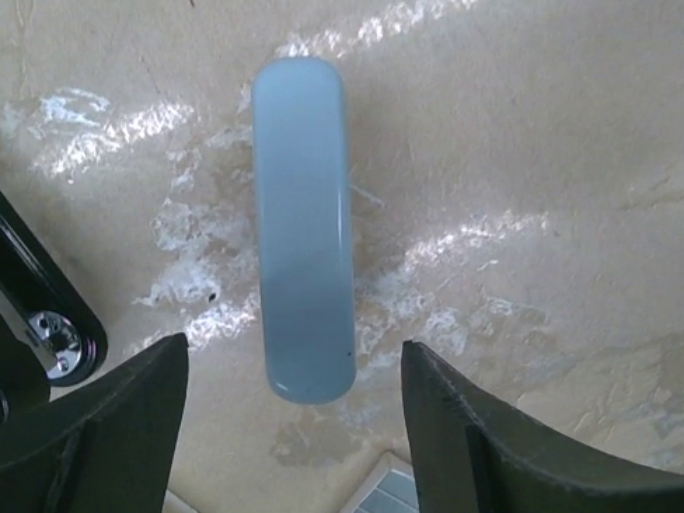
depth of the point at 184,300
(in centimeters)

21.4 centimeters

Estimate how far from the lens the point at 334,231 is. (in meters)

0.162 meters

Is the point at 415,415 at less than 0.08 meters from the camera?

No

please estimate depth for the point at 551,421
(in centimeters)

23.0 centimeters

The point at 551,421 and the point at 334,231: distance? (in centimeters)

13.6 centimeters

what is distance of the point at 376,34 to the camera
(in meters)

0.188 meters

